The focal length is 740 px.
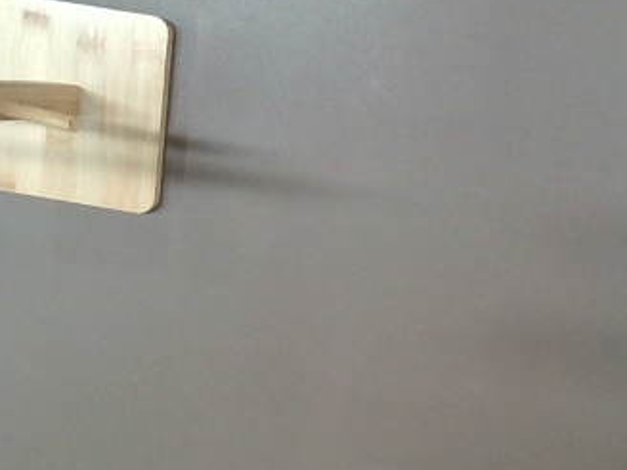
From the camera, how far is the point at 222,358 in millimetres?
665

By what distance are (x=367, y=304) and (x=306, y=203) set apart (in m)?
0.100

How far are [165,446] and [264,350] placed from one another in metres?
0.133

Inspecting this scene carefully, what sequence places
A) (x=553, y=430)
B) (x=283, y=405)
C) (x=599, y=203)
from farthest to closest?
(x=283, y=405) > (x=553, y=430) > (x=599, y=203)

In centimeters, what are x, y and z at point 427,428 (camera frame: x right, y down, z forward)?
(10.1, 17.1, 64.3)

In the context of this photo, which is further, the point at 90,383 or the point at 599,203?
the point at 90,383

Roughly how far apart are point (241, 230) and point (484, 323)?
220mm

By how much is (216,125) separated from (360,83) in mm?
123

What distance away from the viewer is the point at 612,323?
0.596 metres

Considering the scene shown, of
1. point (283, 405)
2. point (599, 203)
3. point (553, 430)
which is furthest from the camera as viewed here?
point (283, 405)

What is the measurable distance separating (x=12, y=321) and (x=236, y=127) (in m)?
0.270

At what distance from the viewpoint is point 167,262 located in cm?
65.8

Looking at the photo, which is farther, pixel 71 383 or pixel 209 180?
pixel 71 383

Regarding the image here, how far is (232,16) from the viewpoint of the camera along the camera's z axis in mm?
610

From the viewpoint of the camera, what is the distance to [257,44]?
61.1cm

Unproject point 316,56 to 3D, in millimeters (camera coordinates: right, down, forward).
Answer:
(4, -143, 603)

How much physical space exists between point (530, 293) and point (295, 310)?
0.660 ft

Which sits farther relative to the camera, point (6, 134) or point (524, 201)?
point (6, 134)

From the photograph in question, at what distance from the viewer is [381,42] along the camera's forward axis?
1.942 feet

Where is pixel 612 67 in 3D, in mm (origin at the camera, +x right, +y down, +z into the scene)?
(236, -133, 562)

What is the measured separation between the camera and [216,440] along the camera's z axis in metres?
0.681

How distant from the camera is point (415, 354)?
0.632m

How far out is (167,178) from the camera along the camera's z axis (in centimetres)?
64.4
